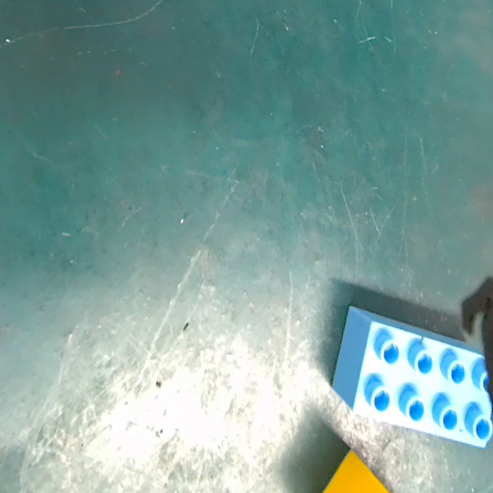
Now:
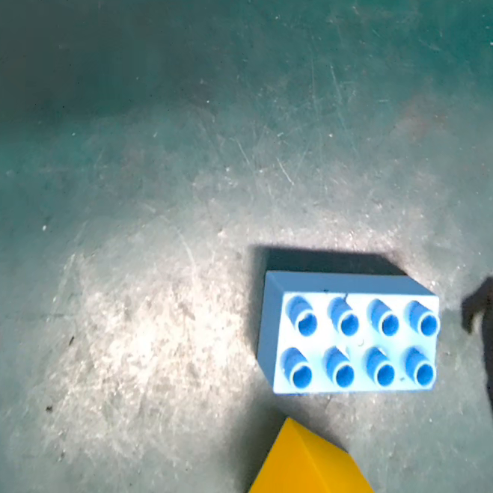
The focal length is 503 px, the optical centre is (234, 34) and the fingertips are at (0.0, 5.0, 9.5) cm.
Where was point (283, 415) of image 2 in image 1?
[347, 447]
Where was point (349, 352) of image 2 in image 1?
[421, 391]
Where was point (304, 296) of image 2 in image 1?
[389, 329]
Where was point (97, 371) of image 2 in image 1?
[201, 360]
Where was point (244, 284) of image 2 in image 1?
[329, 314]
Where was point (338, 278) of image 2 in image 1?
[409, 326]
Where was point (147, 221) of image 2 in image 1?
[260, 236]
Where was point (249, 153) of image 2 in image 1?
[348, 198]
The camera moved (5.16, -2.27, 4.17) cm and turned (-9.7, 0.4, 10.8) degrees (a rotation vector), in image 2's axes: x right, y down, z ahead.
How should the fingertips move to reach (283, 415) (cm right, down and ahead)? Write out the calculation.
Match in image 1: (347, 447)
Lens distortion: small
Corrected for the turn = (347, 447) rotated by (9.7, -0.4, -10.8) degrees = (391, 297)
Disparity in y = 297 - 415 = -118 px
Pixels from centre = 297 - 34 = 263 px
Depth = (focal length * move down - pixels from centre * move ahead) / disparity = (503 * (-2.27) - 263 * 4.17) / (-118) = (-1141.81 - 1096.71) / (-118) = -2238.52 / (-118) = 19.0 cm
Right of the camera ~ 1.9 cm
Down from the camera ~ 13.5 cm
From the fingertips = (right, down, depth) - fingertips = (1.9, 13.5, 19.0) - (0.0, 5.0, 9.5) = (1.9, 8.5, 9.5) cm
Between the fingers? no
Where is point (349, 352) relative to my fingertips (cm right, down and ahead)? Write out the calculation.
Match in image 1: (421, 391)
Lens distortion: small
Corrected for the turn = (421, 391) rotated by (9.7, -0.4, -10.8) degrees = (451, 240)
Disparity in y = 240 - 352 = -112 px
Pixels from centre = 240 - 34 = 206 px
Depth = (focal length * move down - pixels from centre * move ahead) / disparity = (503 * (-2.27) - 206 * 4.17) / (-112) = (-1141.81 - 859.02) / (-112) = -2000.83 / (-112) = 17.9 cm
Right of the camera ~ 4.1 cm
Down from the camera ~ 10.6 cm
From the fingertips = (right, down, depth) - fingertips = (4.1, 10.6, 17.9) - (0.0, 5.0, 9.5) = (4.1, 5.6, 8.4) cm
Between the fingers? no
